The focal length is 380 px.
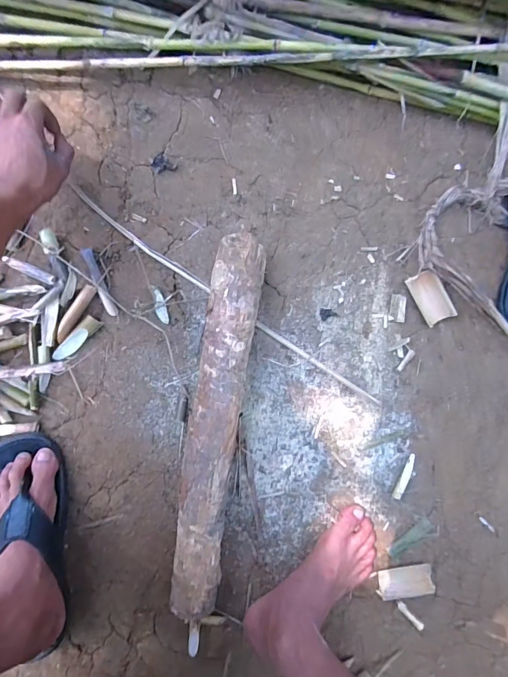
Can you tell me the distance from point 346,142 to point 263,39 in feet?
0.57

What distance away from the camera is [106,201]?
53.1 centimetres

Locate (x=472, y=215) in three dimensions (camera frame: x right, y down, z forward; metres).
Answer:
(0.342, -0.193, 0.599)

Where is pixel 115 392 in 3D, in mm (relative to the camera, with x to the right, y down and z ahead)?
(-194, 76, 535)

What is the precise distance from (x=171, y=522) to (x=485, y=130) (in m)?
0.76

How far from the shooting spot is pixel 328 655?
0.45 m

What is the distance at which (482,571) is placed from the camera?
0.61m

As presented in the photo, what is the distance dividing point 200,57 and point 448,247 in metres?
0.44

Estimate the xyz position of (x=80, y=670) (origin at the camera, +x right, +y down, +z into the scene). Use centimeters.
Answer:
(-23.7, 45.6, 52.5)

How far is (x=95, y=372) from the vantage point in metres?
0.53

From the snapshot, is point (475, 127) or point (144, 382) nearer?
point (144, 382)

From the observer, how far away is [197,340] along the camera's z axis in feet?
1.79

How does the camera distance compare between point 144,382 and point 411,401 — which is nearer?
point 144,382

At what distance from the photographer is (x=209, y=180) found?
1.791 feet

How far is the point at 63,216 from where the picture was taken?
1.727ft

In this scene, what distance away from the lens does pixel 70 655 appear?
20.61 inches

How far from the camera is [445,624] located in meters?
0.60

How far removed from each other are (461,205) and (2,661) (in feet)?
2.67

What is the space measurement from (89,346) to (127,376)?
6.5 cm

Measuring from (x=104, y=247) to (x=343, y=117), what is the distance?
401 mm
